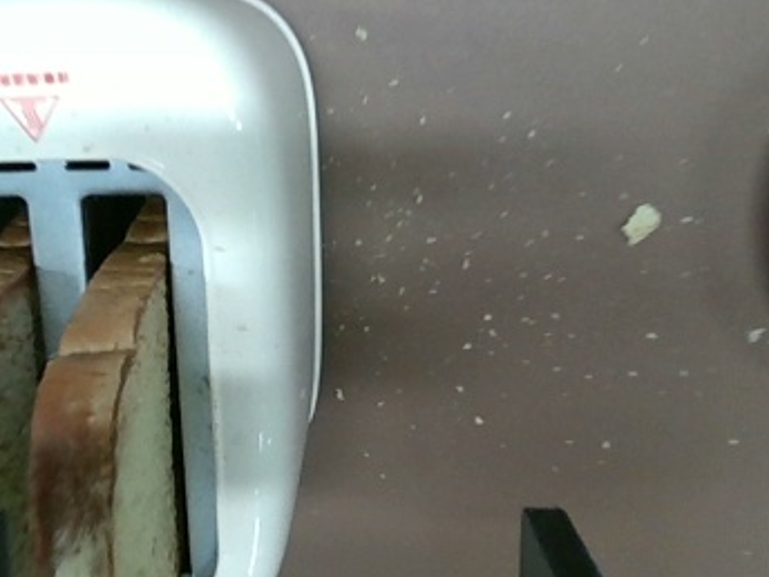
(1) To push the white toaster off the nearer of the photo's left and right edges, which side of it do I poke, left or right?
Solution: Right.
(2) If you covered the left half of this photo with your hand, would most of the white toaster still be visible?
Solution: No.
